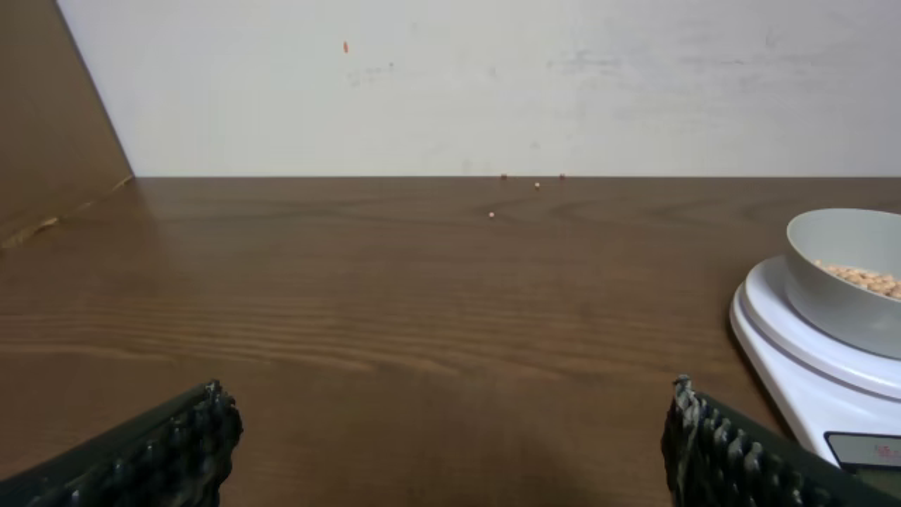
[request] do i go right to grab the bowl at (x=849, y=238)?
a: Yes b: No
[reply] a
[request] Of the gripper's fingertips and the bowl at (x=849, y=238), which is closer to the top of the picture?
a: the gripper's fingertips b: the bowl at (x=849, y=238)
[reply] b
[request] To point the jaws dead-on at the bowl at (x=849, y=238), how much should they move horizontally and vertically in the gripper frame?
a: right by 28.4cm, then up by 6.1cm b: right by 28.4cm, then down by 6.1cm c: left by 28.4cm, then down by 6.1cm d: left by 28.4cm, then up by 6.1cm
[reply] b
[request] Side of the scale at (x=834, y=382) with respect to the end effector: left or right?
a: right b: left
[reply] a
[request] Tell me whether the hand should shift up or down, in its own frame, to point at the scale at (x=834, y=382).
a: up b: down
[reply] b
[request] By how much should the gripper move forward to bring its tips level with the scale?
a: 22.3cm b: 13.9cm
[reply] b
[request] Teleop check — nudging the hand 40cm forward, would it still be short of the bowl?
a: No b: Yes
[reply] a
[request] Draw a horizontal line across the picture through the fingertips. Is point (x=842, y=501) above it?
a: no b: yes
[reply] a
